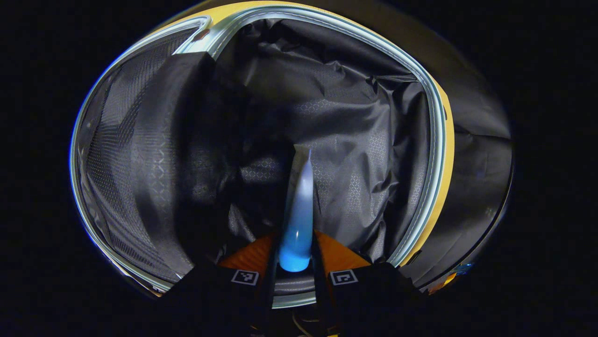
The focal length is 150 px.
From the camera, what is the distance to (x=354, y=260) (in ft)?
0.285

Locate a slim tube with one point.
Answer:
(301, 206)

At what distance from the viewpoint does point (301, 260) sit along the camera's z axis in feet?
0.377

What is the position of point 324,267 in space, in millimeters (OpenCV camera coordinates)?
(18, 77, 81)

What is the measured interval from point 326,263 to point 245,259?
61mm

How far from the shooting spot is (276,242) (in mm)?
124

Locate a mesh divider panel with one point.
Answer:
[126, 154]

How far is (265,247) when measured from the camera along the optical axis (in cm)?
11.3

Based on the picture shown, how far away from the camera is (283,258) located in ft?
0.383

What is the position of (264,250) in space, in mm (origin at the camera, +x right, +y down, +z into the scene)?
(-29, 78, 107)

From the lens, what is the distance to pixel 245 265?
8.3cm

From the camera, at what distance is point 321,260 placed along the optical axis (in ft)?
0.302

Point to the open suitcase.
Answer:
[436,140]

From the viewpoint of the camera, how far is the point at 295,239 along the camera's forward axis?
12.0 cm
